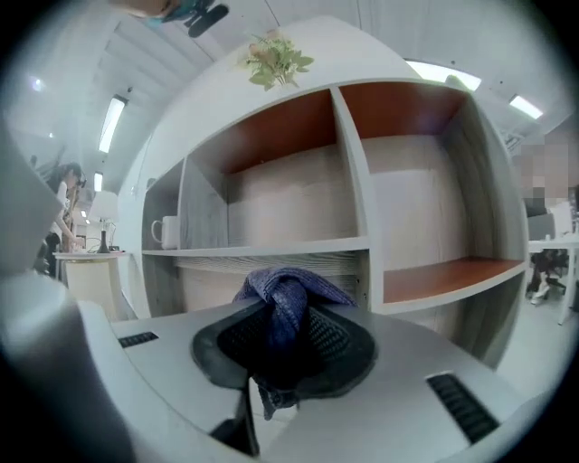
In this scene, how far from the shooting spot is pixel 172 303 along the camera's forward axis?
1.291ft

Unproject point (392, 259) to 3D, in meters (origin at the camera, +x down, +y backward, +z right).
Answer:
(0.056, -0.214, 0.188)

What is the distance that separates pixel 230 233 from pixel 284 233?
15.8 centimetres

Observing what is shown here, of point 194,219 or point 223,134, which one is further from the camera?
point 194,219

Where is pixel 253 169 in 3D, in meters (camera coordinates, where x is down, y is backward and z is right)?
(-0.157, -0.336, -0.095)

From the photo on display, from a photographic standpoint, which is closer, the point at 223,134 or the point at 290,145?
the point at 223,134

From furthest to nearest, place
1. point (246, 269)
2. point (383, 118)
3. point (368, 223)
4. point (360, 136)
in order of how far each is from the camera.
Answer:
point (246, 269) > point (360, 136) > point (383, 118) > point (368, 223)

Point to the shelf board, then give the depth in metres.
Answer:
(270, 250), 0.158 metres

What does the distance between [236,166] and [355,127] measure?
29.7 cm

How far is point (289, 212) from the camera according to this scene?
29.4cm

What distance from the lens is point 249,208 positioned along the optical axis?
0.332 m

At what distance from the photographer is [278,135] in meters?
0.235

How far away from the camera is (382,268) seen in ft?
0.371

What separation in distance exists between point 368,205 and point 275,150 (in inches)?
9.81

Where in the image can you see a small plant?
(277, 59)

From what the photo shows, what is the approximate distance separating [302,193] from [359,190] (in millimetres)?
163

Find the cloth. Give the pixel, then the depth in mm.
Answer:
(288, 292), 91 mm

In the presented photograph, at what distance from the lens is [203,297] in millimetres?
383

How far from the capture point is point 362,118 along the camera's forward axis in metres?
0.188

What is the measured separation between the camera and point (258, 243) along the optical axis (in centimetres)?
31.6
